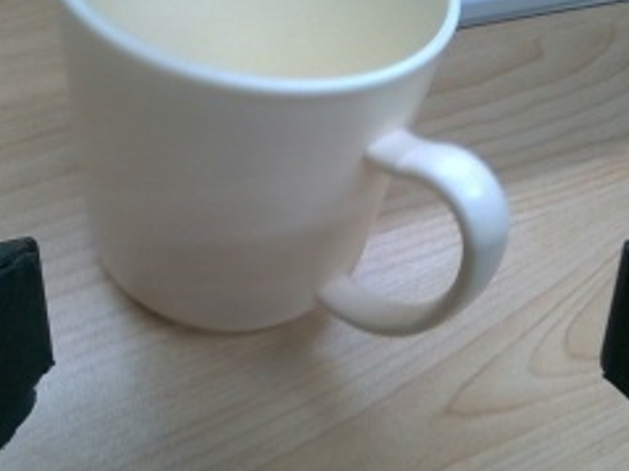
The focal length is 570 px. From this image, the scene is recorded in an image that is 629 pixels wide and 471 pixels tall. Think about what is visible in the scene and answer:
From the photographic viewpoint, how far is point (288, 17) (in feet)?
0.522

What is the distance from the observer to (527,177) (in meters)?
0.224

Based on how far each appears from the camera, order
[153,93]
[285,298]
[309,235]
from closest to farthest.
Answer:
[153,93] → [309,235] → [285,298]

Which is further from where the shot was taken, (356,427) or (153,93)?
(356,427)

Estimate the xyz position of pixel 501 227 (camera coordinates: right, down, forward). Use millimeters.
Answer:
(32, -1, 103)

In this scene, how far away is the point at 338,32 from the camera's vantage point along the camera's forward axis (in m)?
0.155

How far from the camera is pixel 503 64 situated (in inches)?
10.42

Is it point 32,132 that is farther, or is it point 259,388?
point 32,132

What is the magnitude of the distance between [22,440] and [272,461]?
6.2 cm

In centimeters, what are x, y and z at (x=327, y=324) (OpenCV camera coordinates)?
(0.3, 2.6, 17.0)

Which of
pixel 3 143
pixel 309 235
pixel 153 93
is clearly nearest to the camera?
pixel 153 93

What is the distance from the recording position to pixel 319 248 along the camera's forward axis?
135 mm

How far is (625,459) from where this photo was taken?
0.544 feet

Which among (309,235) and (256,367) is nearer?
(309,235)

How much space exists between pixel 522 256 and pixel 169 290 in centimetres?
12.1

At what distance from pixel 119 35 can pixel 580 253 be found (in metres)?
0.175

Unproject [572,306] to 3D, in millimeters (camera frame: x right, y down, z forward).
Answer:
(83, 23, 193)

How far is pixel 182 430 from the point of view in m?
0.145

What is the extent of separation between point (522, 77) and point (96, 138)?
8.12 inches

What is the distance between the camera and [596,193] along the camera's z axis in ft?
0.742

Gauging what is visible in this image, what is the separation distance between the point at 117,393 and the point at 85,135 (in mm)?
68

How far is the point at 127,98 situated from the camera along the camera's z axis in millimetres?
99
